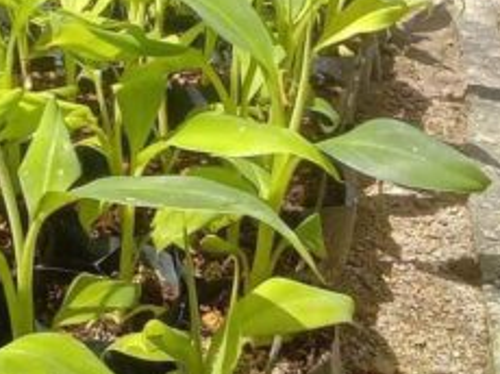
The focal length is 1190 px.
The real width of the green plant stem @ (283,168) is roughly 0.019 m.
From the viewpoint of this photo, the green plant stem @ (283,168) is 1.061 m away.
